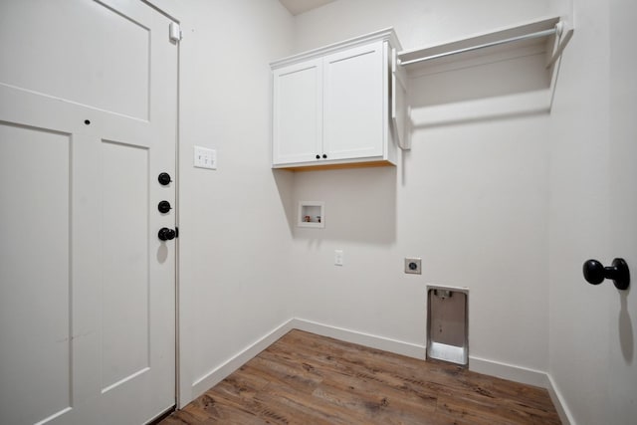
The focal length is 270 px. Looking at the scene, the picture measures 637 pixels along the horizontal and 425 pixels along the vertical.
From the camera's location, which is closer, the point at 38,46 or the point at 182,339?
the point at 38,46

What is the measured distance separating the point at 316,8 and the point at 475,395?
3082mm

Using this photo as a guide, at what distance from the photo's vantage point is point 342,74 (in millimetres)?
1913

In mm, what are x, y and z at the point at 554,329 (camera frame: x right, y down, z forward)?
(1342, 667, 1553)

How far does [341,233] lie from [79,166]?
169cm

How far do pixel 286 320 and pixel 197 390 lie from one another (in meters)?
0.93

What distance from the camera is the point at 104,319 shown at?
119cm

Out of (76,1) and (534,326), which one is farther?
(534,326)

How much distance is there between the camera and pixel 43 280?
3.34 ft

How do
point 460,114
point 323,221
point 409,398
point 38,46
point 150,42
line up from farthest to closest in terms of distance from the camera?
point 323,221, point 460,114, point 409,398, point 150,42, point 38,46

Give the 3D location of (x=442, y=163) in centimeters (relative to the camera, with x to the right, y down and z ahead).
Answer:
(87, -34, 191)

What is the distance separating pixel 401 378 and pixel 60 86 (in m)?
2.29

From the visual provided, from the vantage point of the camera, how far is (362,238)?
2193 millimetres

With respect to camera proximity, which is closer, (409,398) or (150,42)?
(150,42)

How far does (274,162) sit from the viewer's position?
2.19m

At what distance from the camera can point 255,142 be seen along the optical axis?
2035mm

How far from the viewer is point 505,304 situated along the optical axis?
176cm

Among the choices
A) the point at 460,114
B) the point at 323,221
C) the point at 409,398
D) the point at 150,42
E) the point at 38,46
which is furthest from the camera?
the point at 323,221

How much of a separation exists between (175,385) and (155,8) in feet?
6.42

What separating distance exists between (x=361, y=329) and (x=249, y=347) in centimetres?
88

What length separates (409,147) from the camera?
200cm

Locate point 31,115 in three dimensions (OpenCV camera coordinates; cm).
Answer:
(-103, -34, 98)

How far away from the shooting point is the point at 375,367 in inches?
73.9
